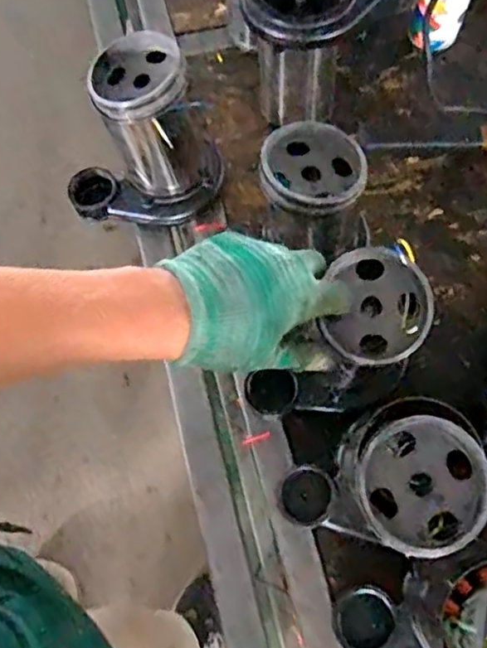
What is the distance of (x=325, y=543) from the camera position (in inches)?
24.03

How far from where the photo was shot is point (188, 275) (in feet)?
1.44

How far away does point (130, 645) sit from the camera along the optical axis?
599 mm

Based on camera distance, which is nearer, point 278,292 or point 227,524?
point 278,292

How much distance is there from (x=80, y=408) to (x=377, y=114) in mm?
1016

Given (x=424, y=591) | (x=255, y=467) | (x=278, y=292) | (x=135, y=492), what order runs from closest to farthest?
(x=278, y=292) → (x=424, y=591) → (x=255, y=467) → (x=135, y=492)

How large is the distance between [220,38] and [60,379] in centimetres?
93.9

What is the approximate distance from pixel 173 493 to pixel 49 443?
11.79 inches

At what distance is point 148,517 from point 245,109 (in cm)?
96.7

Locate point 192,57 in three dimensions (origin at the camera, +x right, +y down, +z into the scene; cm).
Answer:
(-6.8, -35.6, 83.3)

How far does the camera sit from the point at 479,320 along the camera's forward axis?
67.8 centimetres

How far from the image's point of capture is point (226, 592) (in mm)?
625

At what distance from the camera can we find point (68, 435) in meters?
1.50

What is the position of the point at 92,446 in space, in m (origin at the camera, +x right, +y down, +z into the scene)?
(-0.330, 0.265, 1.497)

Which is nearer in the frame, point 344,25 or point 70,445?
point 344,25

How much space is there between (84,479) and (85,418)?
0.433 feet

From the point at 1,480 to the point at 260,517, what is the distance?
99.6cm

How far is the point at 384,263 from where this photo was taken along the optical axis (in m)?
0.50

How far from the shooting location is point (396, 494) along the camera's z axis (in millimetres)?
457

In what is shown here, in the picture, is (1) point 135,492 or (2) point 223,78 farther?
(1) point 135,492

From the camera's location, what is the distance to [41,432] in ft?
4.95

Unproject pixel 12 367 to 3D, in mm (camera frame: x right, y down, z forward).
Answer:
(-133, 24, 390)

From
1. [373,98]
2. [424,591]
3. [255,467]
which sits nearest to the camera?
[424,591]
